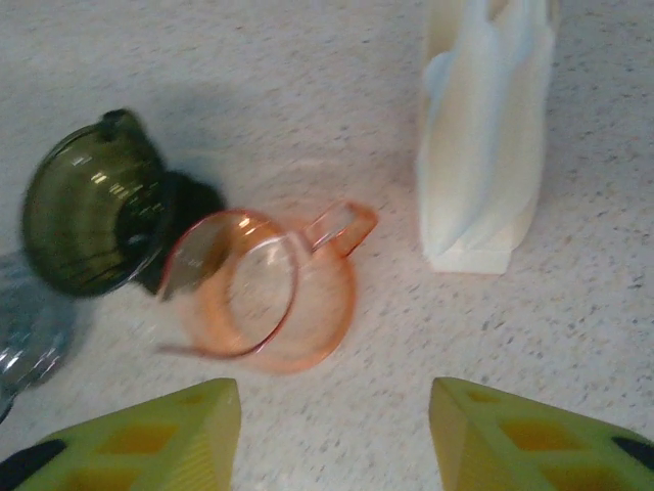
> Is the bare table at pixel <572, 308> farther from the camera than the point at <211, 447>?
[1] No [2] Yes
[2] Yes
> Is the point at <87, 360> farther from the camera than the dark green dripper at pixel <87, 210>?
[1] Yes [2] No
[1] Yes
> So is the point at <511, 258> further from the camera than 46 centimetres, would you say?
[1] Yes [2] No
[2] No
